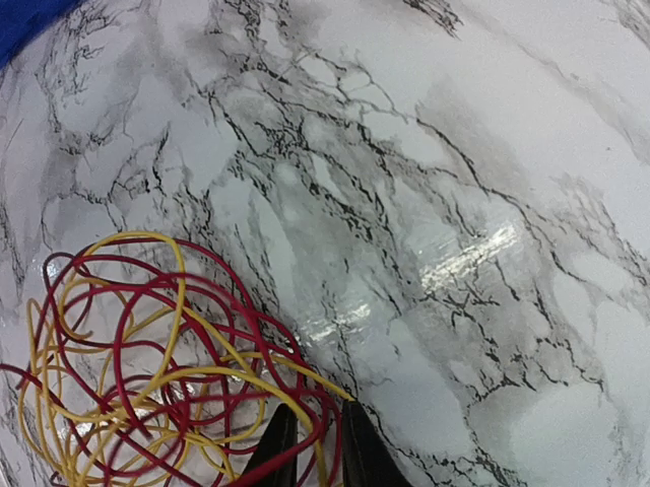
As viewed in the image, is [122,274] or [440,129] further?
[122,274]

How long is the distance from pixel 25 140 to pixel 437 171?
25.8cm

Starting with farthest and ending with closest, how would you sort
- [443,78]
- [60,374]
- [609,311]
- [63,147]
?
[63,147], [60,374], [443,78], [609,311]

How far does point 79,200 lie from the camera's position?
0.502ft

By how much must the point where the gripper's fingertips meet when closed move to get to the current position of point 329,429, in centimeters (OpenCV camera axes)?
(0.3, 1.4, 1.6)

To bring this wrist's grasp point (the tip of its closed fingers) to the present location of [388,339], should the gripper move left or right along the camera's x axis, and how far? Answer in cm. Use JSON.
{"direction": "right", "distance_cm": 2.3}

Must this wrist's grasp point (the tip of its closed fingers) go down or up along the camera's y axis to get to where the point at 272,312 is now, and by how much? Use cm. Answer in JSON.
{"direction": "up", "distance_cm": 2.6}

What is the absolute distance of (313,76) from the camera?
0.133 m

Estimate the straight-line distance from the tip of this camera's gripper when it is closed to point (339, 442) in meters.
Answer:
0.024

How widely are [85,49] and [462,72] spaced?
9.19 inches

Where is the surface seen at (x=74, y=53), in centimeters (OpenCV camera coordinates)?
(-17.2, -13.3, 18.3)

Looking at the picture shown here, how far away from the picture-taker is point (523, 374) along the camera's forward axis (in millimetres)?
98

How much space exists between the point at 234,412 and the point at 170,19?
0.666ft

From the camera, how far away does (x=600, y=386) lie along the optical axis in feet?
0.294

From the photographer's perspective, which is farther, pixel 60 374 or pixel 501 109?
pixel 60 374

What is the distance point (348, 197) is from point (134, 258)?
0.095 m

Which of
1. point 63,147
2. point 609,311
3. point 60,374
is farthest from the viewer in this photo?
point 63,147

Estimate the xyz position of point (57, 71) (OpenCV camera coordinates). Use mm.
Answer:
(-188, -123, 184)

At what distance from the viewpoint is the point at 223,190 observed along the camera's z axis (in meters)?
0.133

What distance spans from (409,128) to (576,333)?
96 mm

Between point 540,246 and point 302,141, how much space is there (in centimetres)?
9.5

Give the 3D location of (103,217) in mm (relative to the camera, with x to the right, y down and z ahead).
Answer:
(-102, -11, 147)

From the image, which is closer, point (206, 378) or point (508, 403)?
point (508, 403)

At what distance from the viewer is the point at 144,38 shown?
0.163 metres

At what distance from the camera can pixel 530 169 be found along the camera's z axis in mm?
108

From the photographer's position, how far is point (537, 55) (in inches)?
4.44

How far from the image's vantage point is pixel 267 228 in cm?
12.6
